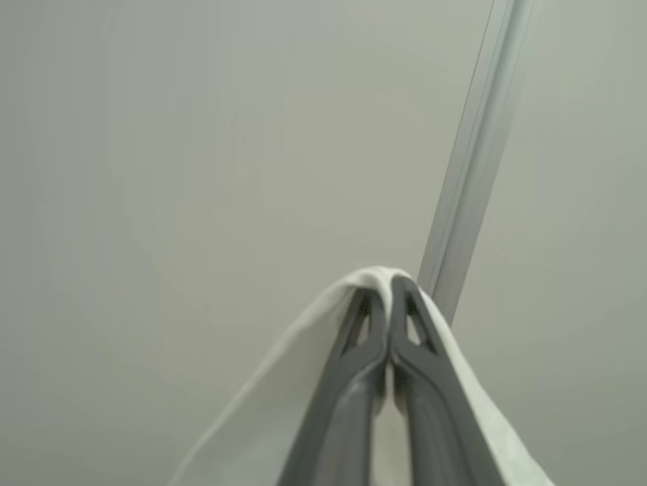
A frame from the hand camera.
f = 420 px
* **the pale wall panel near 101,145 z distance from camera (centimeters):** 39.4
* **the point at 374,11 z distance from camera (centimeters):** 43.7
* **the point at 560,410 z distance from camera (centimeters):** 63.2
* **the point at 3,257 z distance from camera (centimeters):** 38.9
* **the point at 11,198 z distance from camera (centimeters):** 38.3
